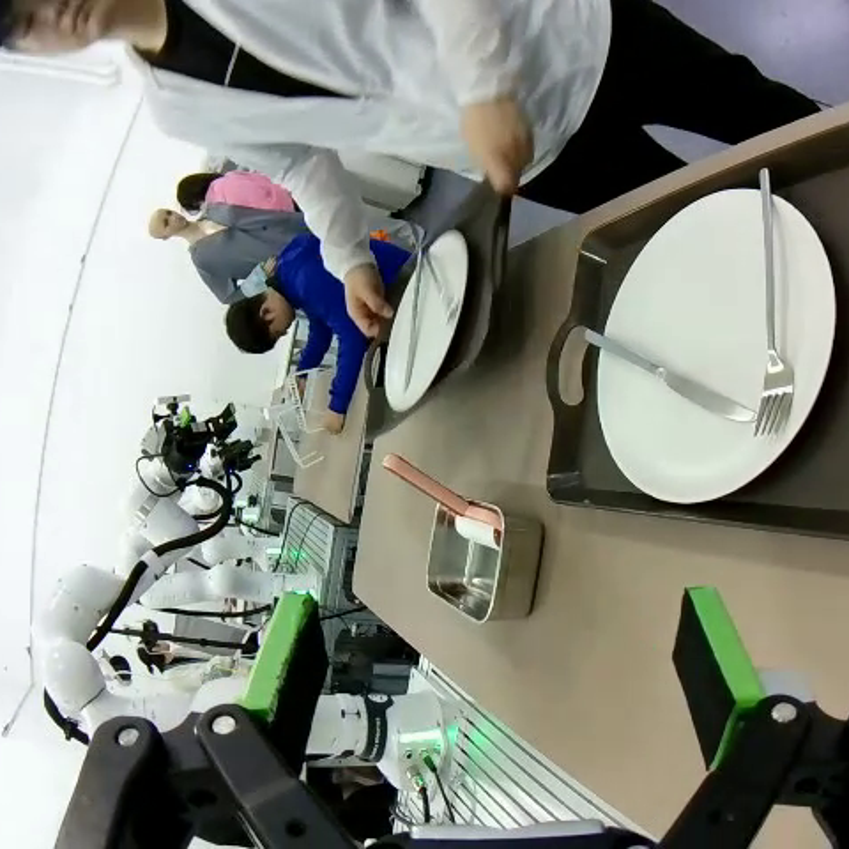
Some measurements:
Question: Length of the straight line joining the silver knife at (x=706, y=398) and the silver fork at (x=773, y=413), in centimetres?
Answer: 7.1 centimeters

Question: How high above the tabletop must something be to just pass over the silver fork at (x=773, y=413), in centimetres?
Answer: 2.0 centimeters

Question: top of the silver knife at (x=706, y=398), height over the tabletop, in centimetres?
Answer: 3.5 centimeters

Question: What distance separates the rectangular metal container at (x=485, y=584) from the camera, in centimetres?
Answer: 76.7 centimeters

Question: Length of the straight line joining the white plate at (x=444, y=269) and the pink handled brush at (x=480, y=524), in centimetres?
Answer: 36.3 centimeters

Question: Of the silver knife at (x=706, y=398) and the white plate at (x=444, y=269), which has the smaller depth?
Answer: The silver knife

